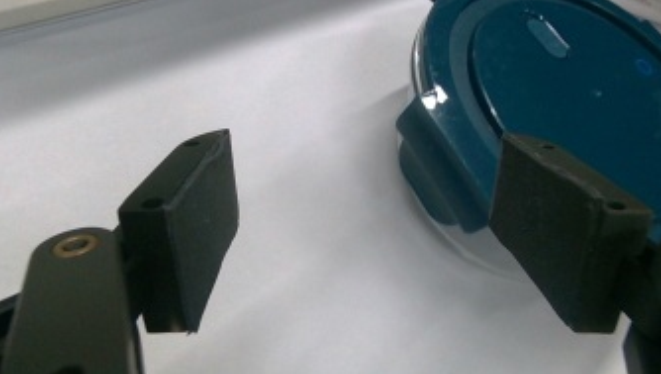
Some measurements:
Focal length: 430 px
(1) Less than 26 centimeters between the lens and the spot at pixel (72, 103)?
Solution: yes
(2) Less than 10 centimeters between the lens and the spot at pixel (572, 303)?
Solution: yes
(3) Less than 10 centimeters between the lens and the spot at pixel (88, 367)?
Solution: yes
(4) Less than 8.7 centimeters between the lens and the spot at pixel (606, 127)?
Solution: no
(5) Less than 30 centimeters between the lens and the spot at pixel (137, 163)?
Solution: yes
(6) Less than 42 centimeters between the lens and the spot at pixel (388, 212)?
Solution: yes
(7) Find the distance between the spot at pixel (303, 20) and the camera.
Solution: roughly 24.3 centimeters
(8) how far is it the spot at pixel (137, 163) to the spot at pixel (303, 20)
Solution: roughly 12.5 centimeters
